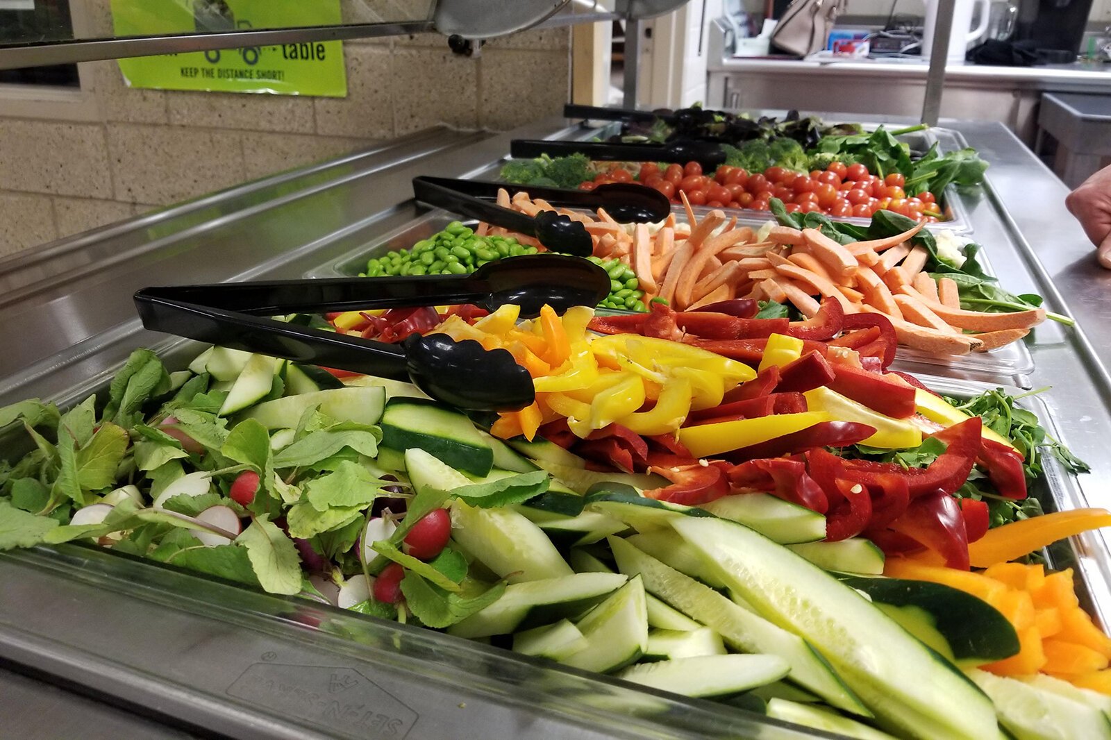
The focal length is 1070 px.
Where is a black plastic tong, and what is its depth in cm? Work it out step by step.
Pixel: (375, 358)
Edge pixels: (141, 318), (594, 305)
Apparent size = √((594 − 141)² + (318 − 305)²) = 453 px
Real size ≈ 22.0 cm
Distance from the camera = focal length × real size ÷ apparent size = 1070 × 22.0 ÷ 453 = 52.0 cm
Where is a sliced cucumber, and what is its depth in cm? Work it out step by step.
Pixel: (736, 623)
Edge pixels: (609, 541), (866, 710)
Apparent size = √((866 − 609)² + (710 − 541)²) = 308 px
Real size ≈ 11.5 cm
Distance from the camera = focal length × real size ÷ apparent size = 1070 × 11.5 ÷ 308 = 40.0 cm
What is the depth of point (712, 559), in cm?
40.6
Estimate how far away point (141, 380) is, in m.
0.53
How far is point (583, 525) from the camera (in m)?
0.44
